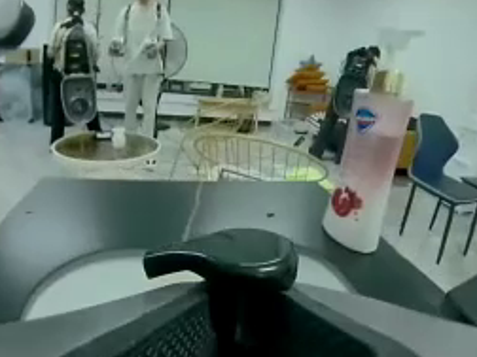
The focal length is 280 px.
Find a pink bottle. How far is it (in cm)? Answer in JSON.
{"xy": [371, 165], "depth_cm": 30.5}
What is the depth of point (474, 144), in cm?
211.5
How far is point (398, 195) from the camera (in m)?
2.409
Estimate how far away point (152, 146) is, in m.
1.639
